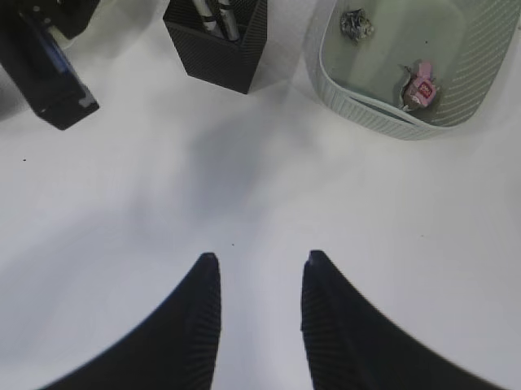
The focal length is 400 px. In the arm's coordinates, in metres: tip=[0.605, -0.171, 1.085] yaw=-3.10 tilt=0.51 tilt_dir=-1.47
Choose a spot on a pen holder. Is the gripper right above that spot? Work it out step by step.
Pen holder: at (223, 62)
Spot straight below the gripper: (262, 226)
Offset right in the picture ≈ -0.035 m
Offset up in the picture ≈ 0.158 m
Picture right, in the arm's axes = (cos(yaw), sin(yaw)) = (cos(-3.10), sin(-3.10)) = (-0.999, -0.042)
Picture up, in the arm's axes = (-sin(yaw), cos(yaw)) = (0.042, -0.999)
Move = offset right × picture right + offset up × picture up = -0.035 × (-0.999, -0.042) + 0.158 × (0.042, -0.999) = (0.042, -0.156) m
Goal = tip + move = (0.605, -0.171) + (0.042, -0.156) = (0.647, -0.327) m
Distance to move = √(0.042² + (-0.156)²) = 0.162 m
Lined up (within 0.02 m)? 0.162 ≥ 0.02, so no
